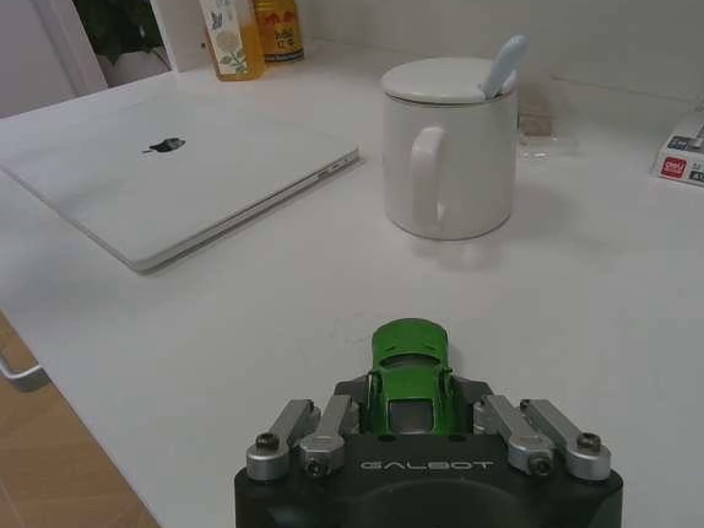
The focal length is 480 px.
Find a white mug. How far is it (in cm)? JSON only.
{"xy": [449, 145], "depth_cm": 27.1}
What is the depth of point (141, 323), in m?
0.267
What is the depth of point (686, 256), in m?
0.286
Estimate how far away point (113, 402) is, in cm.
22.6
